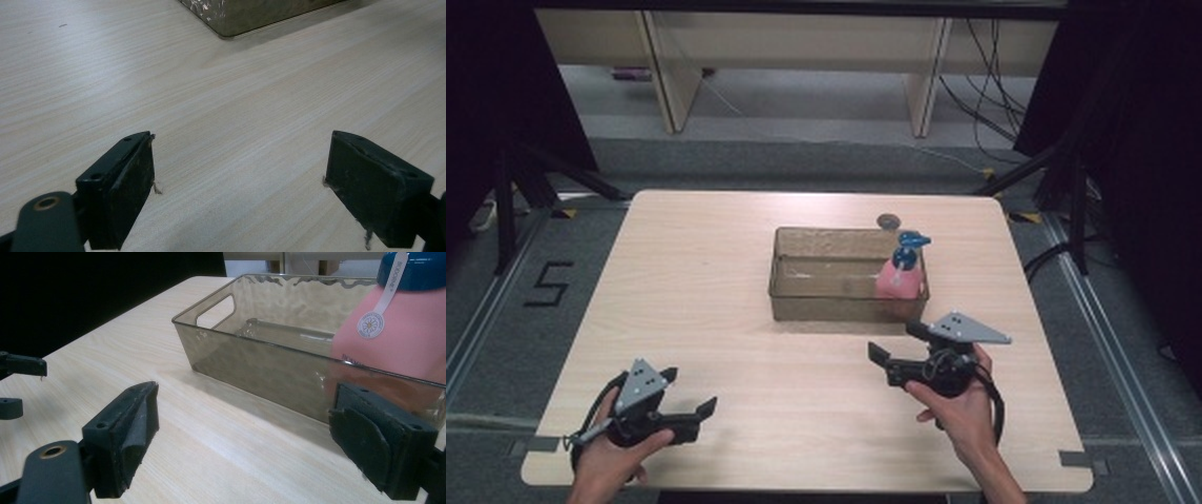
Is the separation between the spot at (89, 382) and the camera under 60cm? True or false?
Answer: true
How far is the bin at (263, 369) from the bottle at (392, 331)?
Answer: 10cm
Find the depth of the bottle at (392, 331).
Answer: 14cm
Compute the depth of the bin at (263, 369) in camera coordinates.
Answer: 22cm
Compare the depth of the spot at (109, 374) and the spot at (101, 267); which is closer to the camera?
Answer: the spot at (109, 374)
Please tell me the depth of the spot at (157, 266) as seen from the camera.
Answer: 121cm
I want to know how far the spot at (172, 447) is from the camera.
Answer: 23cm
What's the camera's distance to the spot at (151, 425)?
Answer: 9cm
